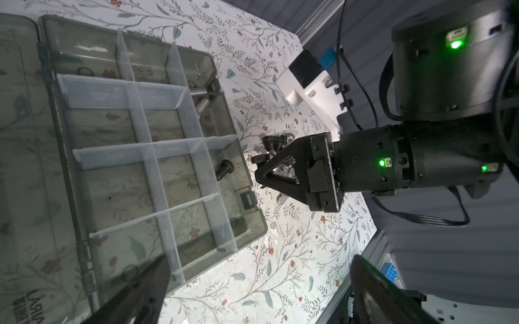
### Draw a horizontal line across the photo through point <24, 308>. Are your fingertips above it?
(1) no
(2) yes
(2)

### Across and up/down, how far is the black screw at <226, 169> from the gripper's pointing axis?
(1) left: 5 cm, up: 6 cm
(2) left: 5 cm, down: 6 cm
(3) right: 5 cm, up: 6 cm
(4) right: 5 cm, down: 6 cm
(2)

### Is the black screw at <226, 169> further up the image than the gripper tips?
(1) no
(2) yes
(2)

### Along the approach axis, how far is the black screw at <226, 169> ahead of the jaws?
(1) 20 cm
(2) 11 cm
(1)

